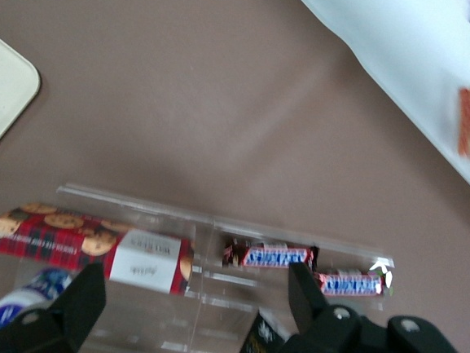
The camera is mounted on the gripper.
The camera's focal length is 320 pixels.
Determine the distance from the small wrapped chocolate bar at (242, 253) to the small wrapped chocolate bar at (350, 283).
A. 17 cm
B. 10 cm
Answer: A
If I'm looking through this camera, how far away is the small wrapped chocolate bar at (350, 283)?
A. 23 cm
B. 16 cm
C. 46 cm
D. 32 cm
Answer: C
